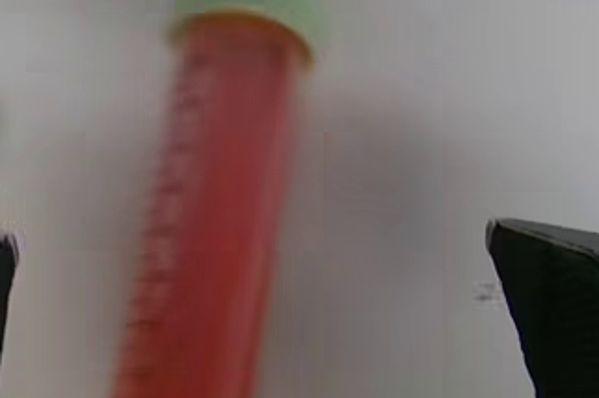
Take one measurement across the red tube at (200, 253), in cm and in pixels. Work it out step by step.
Physical size ~ 2.8 cm
Endpoints: (140, 243), (272, 265)
Apparent size = sqrt((272 - 140)**2 + (265 - 243)**2) = 134 px
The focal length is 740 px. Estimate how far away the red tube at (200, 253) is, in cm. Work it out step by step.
Distance = focal length * physical size / apparent size = 740 * 2.8 / 134 = 15.5 cm
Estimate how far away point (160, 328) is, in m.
0.14
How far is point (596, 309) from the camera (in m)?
0.08
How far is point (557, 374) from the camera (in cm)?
8.7
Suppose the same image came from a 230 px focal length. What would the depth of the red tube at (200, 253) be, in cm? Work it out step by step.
Distance = focal length * physical size / apparent size = 230 * 2.8 / 134 = 4.8 cm
